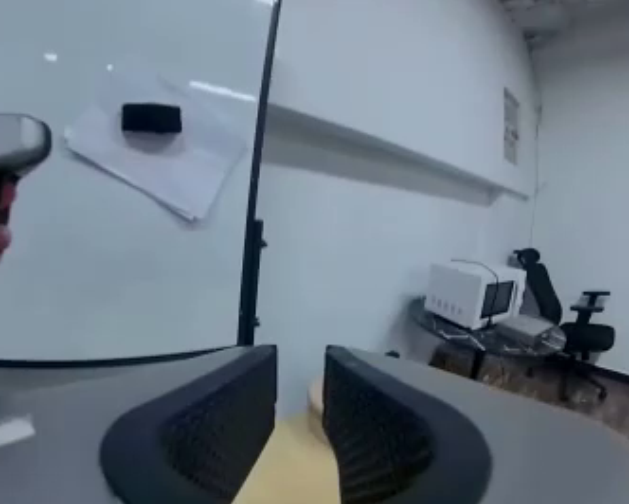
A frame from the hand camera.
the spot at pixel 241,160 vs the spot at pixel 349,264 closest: the spot at pixel 241,160
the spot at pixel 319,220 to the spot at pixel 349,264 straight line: 0.27 m
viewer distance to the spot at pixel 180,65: 0.48 m
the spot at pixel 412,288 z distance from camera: 1.61 m
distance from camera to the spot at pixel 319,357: 1.30 m
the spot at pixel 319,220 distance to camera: 1.15 m
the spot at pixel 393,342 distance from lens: 1.60 m
